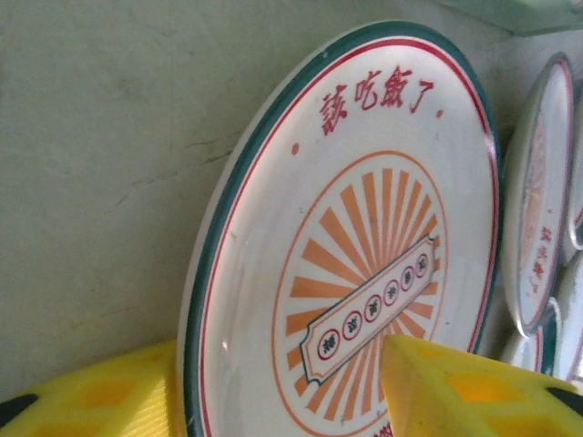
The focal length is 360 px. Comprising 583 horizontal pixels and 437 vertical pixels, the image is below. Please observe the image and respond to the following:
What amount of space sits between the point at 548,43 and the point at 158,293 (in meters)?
0.31

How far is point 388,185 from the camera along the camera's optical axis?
0.13m

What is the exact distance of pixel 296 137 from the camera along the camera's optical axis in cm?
9.2

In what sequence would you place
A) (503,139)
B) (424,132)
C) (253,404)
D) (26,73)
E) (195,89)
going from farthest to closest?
1. (503,139)
2. (424,132)
3. (253,404)
4. (195,89)
5. (26,73)

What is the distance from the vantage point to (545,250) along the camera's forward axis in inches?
11.09

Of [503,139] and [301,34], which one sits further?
[503,139]

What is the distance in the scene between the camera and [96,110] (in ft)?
0.23

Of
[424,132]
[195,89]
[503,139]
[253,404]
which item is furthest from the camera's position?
[503,139]

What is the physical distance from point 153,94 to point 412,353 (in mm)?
79

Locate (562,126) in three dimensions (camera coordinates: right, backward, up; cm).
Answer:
(21.3, -27.3, 7.2)

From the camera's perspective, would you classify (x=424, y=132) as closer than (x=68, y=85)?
No

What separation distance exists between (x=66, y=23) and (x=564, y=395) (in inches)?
4.34

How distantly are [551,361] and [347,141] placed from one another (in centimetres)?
37.2

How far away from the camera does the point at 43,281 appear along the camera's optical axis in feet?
0.23

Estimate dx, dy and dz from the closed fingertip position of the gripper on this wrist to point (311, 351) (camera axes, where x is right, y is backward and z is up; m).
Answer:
(0.008, -0.027, -0.009)

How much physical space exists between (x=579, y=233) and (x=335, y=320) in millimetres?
377

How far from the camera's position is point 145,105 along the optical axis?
0.252 feet

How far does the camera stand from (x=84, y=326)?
7.4 centimetres

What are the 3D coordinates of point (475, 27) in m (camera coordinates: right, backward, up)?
(0.093, -0.174, 0.094)

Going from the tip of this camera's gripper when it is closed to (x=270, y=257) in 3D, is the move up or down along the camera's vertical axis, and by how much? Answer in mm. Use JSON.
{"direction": "up", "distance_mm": 25}

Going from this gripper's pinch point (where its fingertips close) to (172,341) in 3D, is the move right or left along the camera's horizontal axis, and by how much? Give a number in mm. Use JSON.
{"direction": "left", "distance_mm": 28}

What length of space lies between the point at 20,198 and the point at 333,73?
0.246ft

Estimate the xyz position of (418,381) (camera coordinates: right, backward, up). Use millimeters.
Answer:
(24, -66, -30)

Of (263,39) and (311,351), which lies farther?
(311,351)

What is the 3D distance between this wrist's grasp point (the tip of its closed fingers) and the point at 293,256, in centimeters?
2.8

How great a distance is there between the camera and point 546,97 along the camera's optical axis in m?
0.24

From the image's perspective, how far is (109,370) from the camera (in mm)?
72
